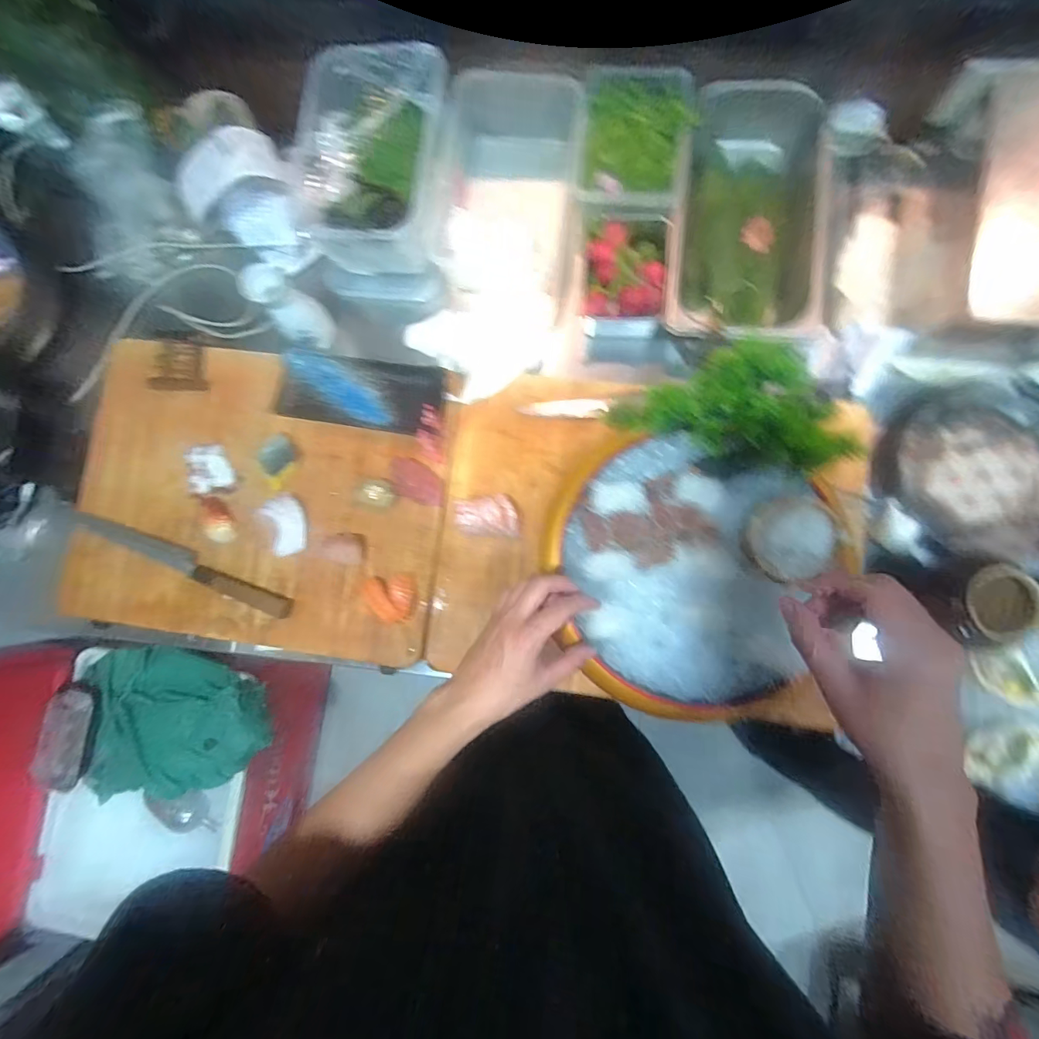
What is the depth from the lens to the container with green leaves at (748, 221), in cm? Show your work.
Edges: (754, 80), (740, 332)
Actual size parallel to the image plane ≈ 31.2 cm
Size in the image = √((754 − 740)² + (332 − 80)²) = 252 px
Focal length ≈ 450 px
Depth = focal length × actual size ÷ size in the image = 450 × 31.2 ÷ 252 = 55.7 cm
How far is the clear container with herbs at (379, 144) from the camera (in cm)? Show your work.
Edges: (384, 42), (361, 273)
Actual size parallel to the image plane ≈ 29.8 cm
Size in the image = √((384 − 361)² + (273 − 42)²) = 232 px
Depth = focal length × actual size ÷ size in the image = 450 × 29.8 ÷ 232 = 57.8 cm
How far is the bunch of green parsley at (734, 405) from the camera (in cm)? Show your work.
Edges: (608, 413), (832, 412)
Actual size parallel to the image plane ≈ 21.3 cm
Size in the image = √((832 − 608)² + (413 − 412)²) = 224 px
Depth = focal length × actual size ÷ size in the image = 450 × 21.3 ÷ 224 = 42.8 cm
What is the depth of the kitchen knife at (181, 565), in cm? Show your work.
Edges: (68, 509), (290, 613)
Actual size parallel to the image plane ≈ 30.6 cm
Size in the image = √((290 − 68)² + (613 − 509)²) = 245 px
Depth = focal length × actual size ÷ size in the image = 450 × 30.6 ÷ 245 = 56.2 cm
